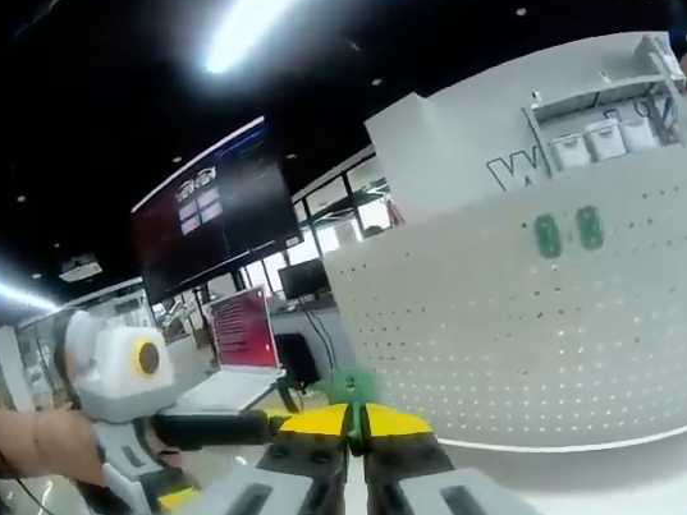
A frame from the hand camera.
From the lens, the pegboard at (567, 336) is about 21.8 centimetres away.
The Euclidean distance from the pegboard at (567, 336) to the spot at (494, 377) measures 11.5 centimetres.
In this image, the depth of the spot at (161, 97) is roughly 156.3 centimetres.
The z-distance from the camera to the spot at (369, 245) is 39.2 centimetres.
